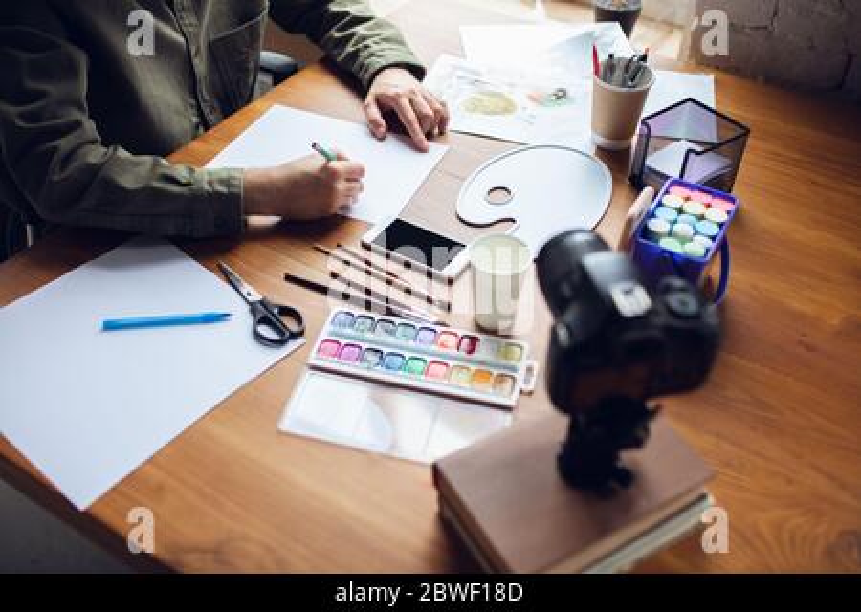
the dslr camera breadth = 0.13m
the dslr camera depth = 0.87m
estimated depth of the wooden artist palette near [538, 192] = 1.31m
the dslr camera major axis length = 0.18m
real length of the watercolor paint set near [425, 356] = 0.22m
